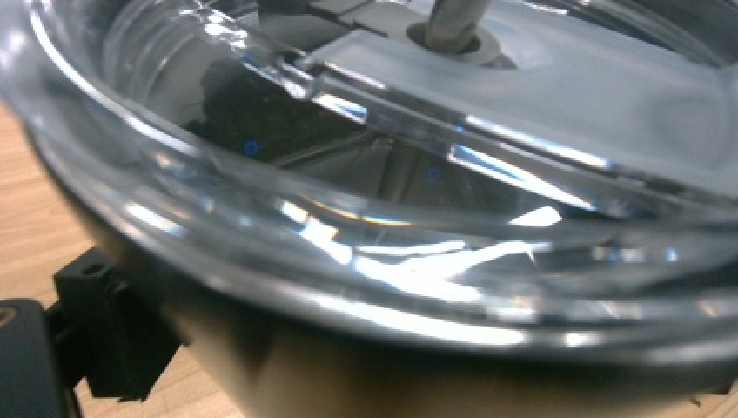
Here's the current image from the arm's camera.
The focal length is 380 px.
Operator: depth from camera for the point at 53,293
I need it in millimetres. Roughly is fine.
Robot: 216 millimeters
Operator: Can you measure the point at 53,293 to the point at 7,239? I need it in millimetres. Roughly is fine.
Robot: 61 millimeters
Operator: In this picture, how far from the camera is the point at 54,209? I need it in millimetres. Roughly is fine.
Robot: 258 millimeters
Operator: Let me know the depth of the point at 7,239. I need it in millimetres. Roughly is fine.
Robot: 239 millimeters
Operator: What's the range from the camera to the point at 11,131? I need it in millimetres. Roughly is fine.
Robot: 310 millimeters
